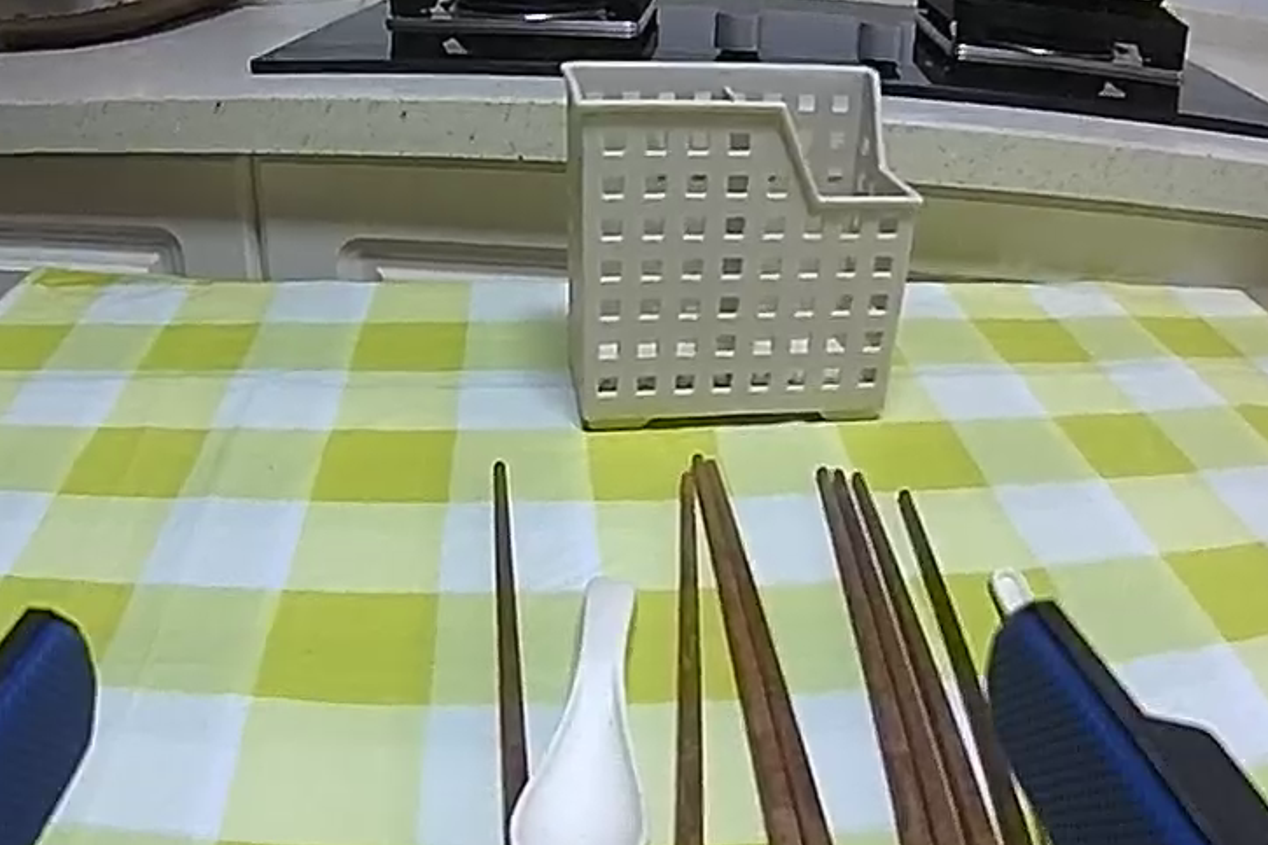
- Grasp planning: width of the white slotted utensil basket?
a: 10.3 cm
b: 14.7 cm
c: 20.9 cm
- b
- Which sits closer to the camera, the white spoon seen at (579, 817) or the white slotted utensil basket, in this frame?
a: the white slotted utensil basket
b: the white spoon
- b
